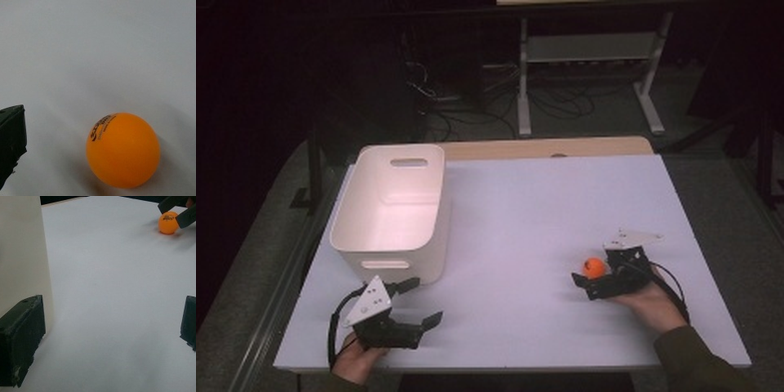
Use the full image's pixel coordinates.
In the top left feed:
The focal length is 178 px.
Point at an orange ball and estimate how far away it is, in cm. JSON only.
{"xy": [122, 148], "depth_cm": 8.5}
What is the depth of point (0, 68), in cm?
16.4
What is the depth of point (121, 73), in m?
0.15
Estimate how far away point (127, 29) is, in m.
0.18
